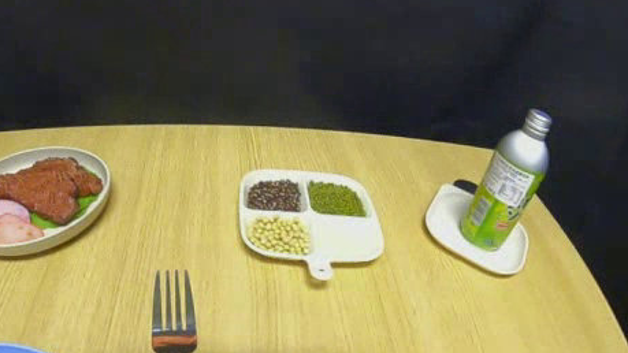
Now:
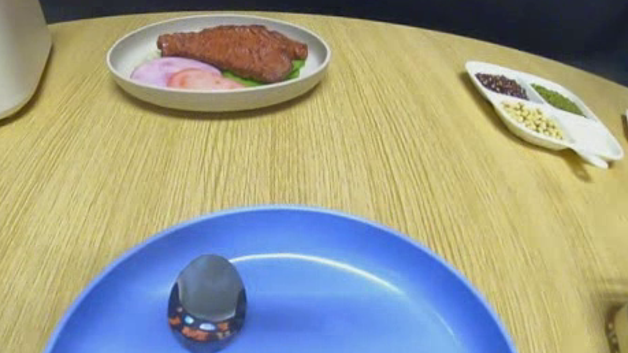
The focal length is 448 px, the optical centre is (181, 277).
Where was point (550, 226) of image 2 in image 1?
[241, 340]
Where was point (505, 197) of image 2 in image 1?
[206, 317]
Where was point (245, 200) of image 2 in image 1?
[8, 328]
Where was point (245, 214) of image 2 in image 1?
out of view
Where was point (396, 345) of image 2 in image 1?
out of view
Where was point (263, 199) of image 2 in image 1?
[19, 327]
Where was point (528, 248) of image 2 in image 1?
out of view
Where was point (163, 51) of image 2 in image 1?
out of view
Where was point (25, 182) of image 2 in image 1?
out of view
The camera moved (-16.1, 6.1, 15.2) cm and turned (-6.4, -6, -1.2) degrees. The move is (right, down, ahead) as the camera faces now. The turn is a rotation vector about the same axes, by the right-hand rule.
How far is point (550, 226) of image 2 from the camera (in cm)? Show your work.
Match in image 1: (241, 340)
Lens distortion: too large to triangulate
Depth ≈ 22.8 cm
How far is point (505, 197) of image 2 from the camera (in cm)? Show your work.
Match in image 1: (206, 317)
Lens distortion: too large to triangulate
Depth ≈ 24.9 cm
